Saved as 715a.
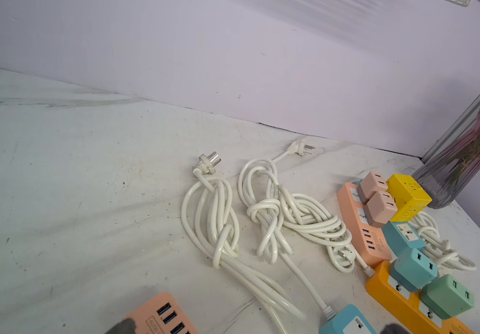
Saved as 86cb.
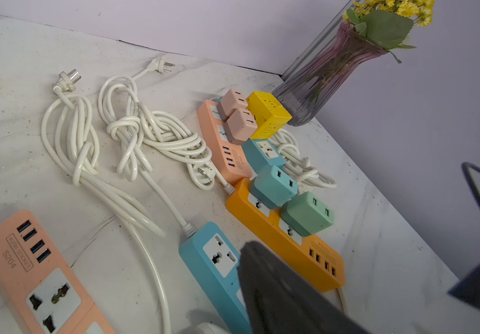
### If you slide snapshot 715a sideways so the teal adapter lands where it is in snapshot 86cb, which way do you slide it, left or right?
Left.

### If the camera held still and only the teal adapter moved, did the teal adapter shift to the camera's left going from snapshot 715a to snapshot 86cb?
Yes.

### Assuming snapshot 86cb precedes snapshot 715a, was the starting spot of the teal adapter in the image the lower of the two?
No.

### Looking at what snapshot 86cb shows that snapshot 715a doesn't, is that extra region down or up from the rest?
Down.

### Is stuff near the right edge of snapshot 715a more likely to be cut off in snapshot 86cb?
No.

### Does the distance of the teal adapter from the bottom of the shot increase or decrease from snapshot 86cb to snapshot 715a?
Decrease.

